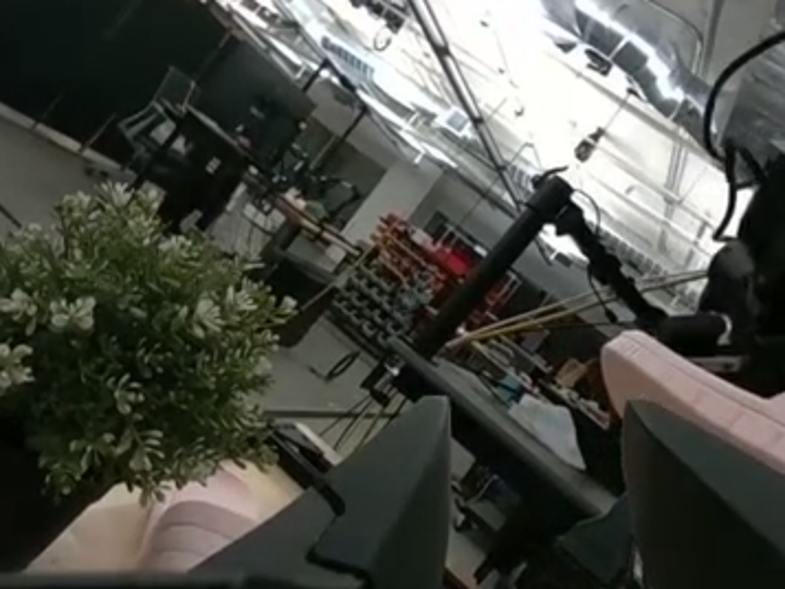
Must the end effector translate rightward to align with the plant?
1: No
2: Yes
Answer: 1: No
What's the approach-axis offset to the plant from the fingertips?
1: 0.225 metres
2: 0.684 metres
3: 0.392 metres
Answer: 1: 0.225 metres
